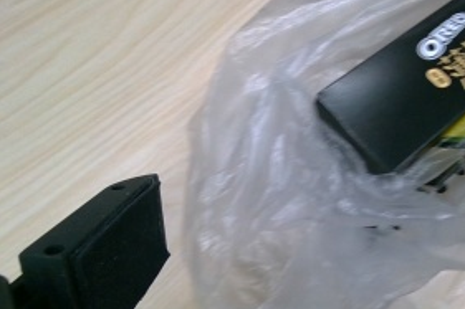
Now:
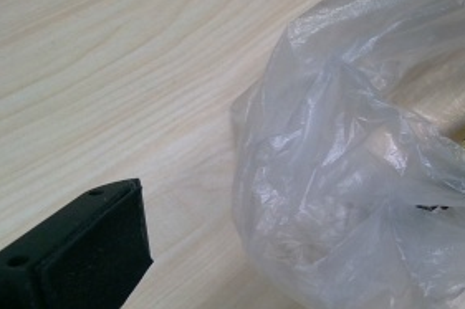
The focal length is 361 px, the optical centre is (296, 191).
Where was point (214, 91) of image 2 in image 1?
[168, 100]
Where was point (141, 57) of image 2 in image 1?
[92, 70]
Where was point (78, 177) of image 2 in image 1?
[33, 203]
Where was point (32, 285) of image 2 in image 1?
on the gripper
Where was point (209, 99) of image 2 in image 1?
[164, 109]
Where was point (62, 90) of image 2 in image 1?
[12, 112]
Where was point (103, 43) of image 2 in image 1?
[52, 59]
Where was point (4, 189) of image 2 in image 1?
out of view
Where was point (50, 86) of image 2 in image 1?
[0, 110]
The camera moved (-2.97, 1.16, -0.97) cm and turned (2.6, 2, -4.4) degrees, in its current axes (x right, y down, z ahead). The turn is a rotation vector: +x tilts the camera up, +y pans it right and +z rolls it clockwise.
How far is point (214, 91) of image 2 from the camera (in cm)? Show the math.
Same point in image 1: (168, 100)
Lens distortion: small
Without the rotation = (168, 100) rotated by (-2.6, -2, 4.4) degrees = (162, 106)
Parallax in x = 162 - 214 = -52 px
Pixels from centre = 162 - 296 = -134 px
Depth = (focal length * move right - pixels from centre * move ahead) / parallax = (361 * (-2.97) - (-134) * (-0.97)) / (-52) = (-1072.17 - 129.98) / (-52) = -1202.15 / (-52) = 23.1 cm
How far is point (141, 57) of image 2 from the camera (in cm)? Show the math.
Same point in image 1: (92, 70)
Lens distortion: small
Without the rotation = (92, 70) rotated by (-2.6, -2, 4.4) degrees = (88, 70)
Parallax in x = 88 - 141 = -53 px
Pixels from centre = 88 - 296 = -208 px
Depth = (focal length * move right - pixels from centre * move ahead) / parallax = (361 * (-2.97) - (-208) * (-0.97)) / (-53) = (-1072.17 - 201.76) / (-53) = -1273.93 / (-53) = 24.0 cm
